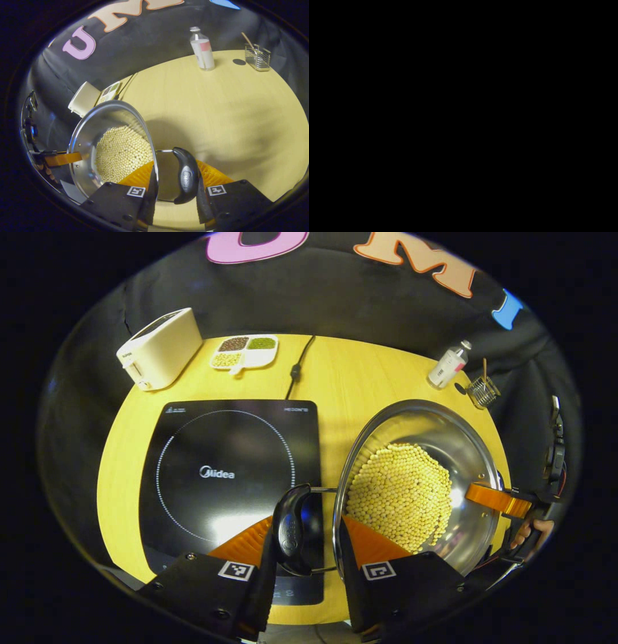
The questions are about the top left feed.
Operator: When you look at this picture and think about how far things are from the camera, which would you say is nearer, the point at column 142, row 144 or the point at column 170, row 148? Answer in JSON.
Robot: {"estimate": "point at column 142, row 144"}
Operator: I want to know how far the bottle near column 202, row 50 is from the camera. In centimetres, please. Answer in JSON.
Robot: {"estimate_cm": 22.6}
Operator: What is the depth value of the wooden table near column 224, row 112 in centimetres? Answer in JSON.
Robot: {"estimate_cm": 20.1}
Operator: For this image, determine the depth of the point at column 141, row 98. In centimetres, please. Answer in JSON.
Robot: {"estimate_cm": 38.2}
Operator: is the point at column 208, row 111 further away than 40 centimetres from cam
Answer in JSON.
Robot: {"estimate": false}
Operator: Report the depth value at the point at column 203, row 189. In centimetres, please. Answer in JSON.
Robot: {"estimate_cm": 5.6}
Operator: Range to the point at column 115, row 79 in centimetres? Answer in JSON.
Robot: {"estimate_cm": 58.6}
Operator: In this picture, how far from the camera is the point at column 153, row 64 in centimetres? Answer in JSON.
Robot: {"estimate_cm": 47.8}
